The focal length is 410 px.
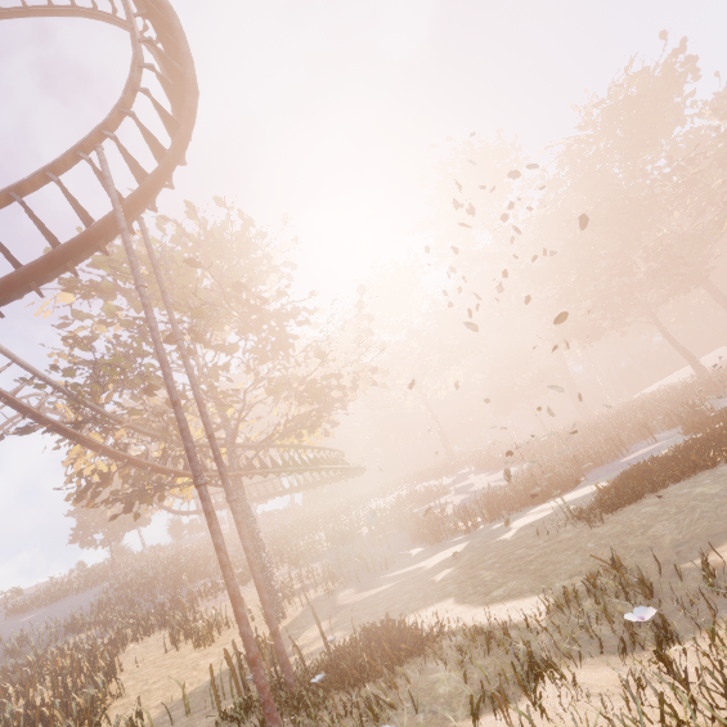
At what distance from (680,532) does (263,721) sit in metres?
7.76

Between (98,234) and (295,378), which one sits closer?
(98,234)

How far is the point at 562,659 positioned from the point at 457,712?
1400 mm

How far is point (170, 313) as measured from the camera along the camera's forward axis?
9.86 metres

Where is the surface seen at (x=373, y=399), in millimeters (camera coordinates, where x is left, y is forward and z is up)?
(-1231, 54031, -4867)

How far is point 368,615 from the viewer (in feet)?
39.5

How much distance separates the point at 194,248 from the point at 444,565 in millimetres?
17898

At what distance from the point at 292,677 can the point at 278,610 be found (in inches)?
422

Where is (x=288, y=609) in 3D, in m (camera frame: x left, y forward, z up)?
(3.32, 17.55, -10.87)

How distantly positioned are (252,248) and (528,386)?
4295 centimetres

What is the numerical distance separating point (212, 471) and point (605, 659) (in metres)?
17.4

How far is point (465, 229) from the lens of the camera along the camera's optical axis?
59.0 m

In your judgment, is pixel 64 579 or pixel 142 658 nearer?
pixel 142 658

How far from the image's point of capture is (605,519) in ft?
32.8

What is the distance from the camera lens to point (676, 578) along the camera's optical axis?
20.2 ft

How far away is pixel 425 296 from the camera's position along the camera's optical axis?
183 feet

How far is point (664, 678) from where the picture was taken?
4.26 m

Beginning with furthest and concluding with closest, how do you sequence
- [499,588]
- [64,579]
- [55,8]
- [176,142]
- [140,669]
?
[64,579] → [140,669] → [55,8] → [176,142] → [499,588]

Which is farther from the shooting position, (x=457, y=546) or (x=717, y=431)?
(x=457, y=546)

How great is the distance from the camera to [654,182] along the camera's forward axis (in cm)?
4363

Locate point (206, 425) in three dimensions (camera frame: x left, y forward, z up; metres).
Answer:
(3.41, 8.74, -1.35)

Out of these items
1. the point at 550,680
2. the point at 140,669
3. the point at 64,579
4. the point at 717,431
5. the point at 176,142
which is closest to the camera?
the point at 550,680

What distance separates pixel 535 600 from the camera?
720cm
